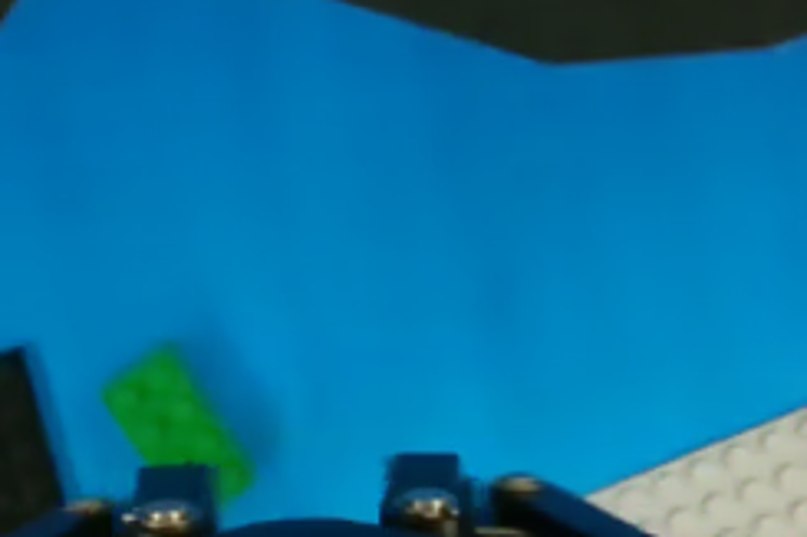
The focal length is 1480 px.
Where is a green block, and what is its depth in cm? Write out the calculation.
Pixel: (172, 423)
Opposite edges: (147, 456), (213, 412)
Span in the image = sqrt((213 - 147)**2 + (456 - 412)**2) = 79 px
Actual span ~ 1.5 cm
Distance from the camera = focal length * actual span / span in the image = 1480 * 1.5 / 79 = 28.1 cm
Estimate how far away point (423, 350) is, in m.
0.30
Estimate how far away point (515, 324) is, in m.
0.30
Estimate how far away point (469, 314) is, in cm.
30.1
